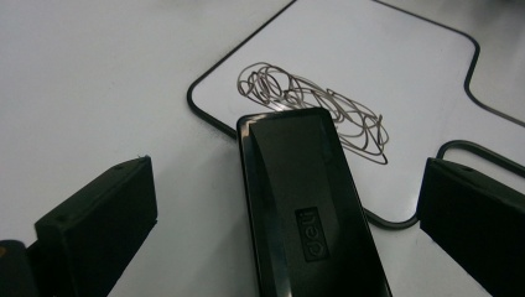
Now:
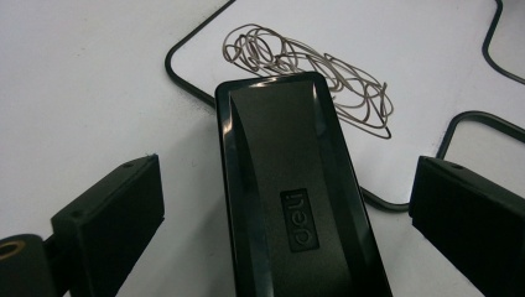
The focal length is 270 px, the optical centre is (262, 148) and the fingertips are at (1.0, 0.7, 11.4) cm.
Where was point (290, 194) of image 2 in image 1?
[303, 211]
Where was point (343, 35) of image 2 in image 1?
[343, 72]
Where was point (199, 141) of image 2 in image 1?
[218, 166]
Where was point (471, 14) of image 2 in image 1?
[452, 55]
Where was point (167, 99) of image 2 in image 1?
[188, 128]
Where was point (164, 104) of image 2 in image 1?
[185, 132]
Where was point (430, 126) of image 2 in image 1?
[421, 153]
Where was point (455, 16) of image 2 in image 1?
[439, 57]
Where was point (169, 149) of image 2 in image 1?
[190, 172]
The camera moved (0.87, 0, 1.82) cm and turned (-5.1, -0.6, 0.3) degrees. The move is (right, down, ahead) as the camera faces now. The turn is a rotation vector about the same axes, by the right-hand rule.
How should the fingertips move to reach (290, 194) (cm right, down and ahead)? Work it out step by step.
Same point in image 1: (303, 211)
Lens distortion: small, but the shift is too small to rely on once the turn is undone
Estimated depth ≈ 9.7 cm
Right of the camera = (x − centre x) × depth / focal length = (290 − 262) × 9.7 / 270 = 1.0 cm
Down from the camera = (y − centre y) × depth / focal length = (194 − 148) × 9.7 / 270 = 1.7 cm
From the fingertips = (right, down, depth) − fingertips = (1.0, 1.7, 9.7) − (1.0, 0.7, 11.4) = (0.0, 1.0, -1.7) cm
Between the fingers? yes
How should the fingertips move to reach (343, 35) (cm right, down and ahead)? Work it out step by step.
Same point in image 1: (343, 72)
Lens distortion: small
With the camera's turn undone = (343, 72) rotated by (5.1, 0.6, -0.3) degrees = (348, 45)
Disparity in y = 45 − 35 = 10 px
Pixels from centre = 45 − 148 = -103 px
Depth = (focal length × move down − pixels from centre × move ahead) / disparity = (270 × 0 − (-103) × 1.82) / 10 = (0 − (-187.46)) / 10 = 187.46 / 10 = 18.7 cm
Right of the camera = (x − centre x) × depth / focal length = (343 − 262) × 18.7 / 270 = 5.6 cm
Down from the camera = (y − centre y) × depth / focal length = (35 − 148) × 18.7 / 270 = -7.8 cm
From the fingertips = (right, down, depth) − fingertips = (5.6, -7.8, 18.7) − (1.0, 0.7, 11.4) = (4.6, -8.5, 7.3) cm
Between the fingers? no
